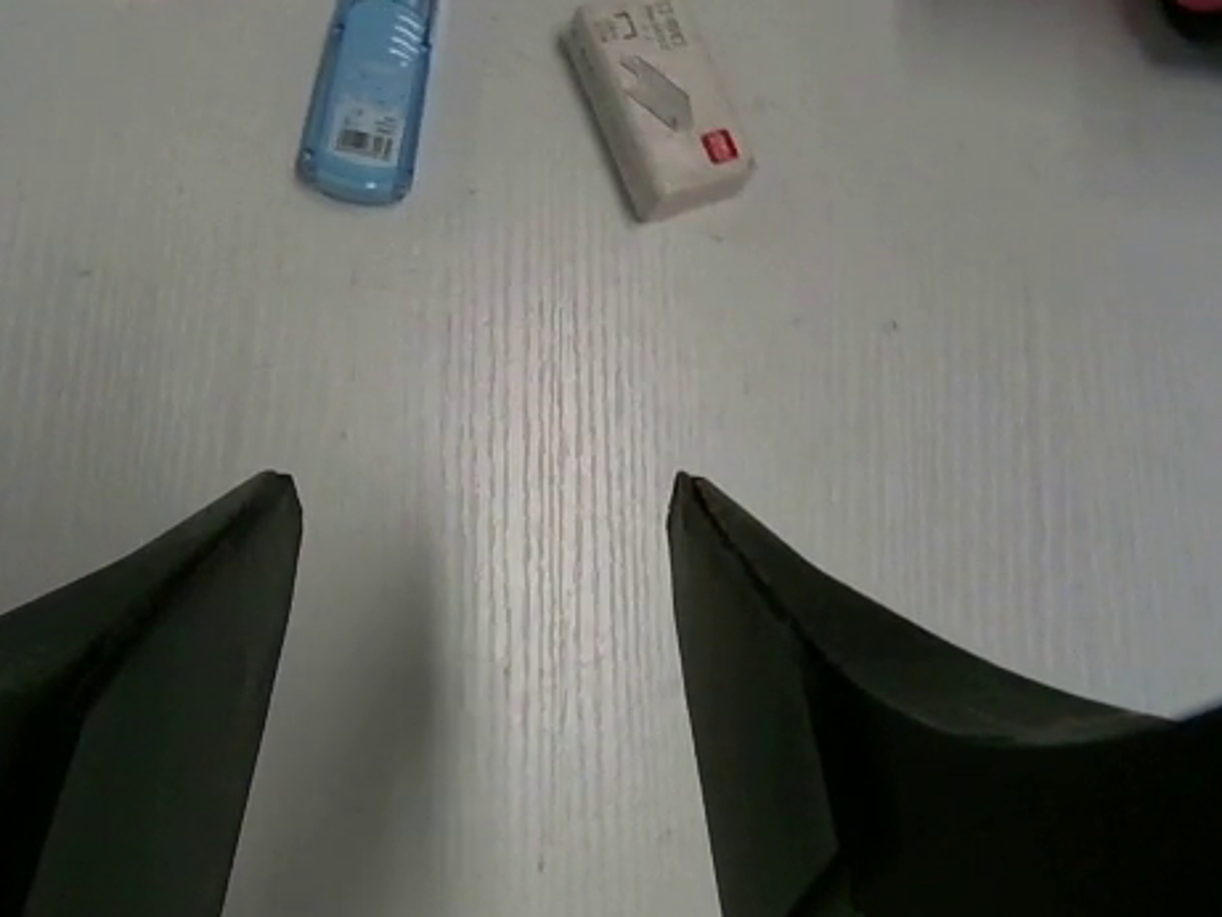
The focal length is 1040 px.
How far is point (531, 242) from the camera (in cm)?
26.6
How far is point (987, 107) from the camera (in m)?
0.298
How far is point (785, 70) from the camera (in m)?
0.288
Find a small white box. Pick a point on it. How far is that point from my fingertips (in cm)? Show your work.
Where the fingertips would meet: pixel (481, 502), depth ≈ 14.9 cm
Small white box: pixel (679, 152), depth ≈ 26.0 cm
Ahead = object depth - fingertip depth = 26.0 - 14.9 = 11.1 cm
Right of the fingertips ≈ 4.5 cm
Down from the fingertips ≈ -7.5 cm
Distance = √(ahead² + right² + down²) = √(11.1² + 4.5² + (-7.5)²) = 14.1 cm
